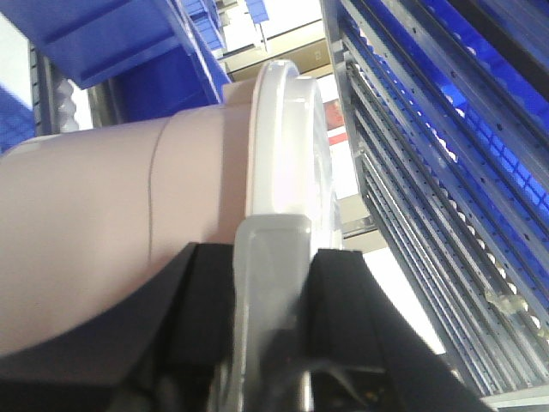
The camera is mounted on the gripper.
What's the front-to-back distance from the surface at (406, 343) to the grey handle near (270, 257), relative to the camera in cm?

approximately 2.5 centimetres

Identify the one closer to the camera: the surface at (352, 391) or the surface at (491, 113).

the surface at (352, 391)

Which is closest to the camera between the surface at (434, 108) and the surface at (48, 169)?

the surface at (48, 169)

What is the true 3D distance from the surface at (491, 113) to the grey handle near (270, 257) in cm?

approximately 52.5 centimetres

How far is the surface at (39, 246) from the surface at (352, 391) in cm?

approximately 12.3 centimetres

